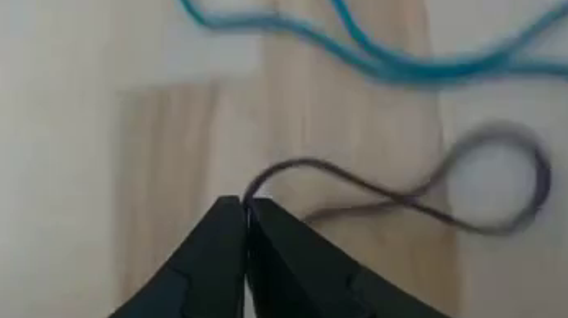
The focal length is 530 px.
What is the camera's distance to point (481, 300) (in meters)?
0.130

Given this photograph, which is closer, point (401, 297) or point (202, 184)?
point (401, 297)

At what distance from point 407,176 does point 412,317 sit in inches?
2.87

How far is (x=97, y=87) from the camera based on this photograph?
0.150 metres

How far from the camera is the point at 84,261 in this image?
0.144m

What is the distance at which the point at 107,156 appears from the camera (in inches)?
5.77

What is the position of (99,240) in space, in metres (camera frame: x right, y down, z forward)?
(-0.052, 0.023, 0.144)

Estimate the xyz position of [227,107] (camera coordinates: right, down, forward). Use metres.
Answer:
(-0.016, -0.014, 0.143)

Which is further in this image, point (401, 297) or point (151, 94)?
point (151, 94)

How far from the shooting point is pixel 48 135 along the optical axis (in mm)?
150

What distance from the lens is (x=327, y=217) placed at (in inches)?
5.37

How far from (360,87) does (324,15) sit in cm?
2.2

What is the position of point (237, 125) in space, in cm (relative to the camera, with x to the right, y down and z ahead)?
(-1.3, -0.9, 14.2)

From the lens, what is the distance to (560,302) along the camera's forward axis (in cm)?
12.7

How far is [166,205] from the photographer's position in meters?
0.142

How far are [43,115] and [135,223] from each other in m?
0.045

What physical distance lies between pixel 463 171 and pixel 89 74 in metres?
0.105

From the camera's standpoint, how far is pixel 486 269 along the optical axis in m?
0.130

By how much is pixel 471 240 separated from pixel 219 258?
7.5 centimetres

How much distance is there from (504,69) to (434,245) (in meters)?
0.045

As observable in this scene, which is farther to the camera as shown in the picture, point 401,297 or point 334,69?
point 334,69
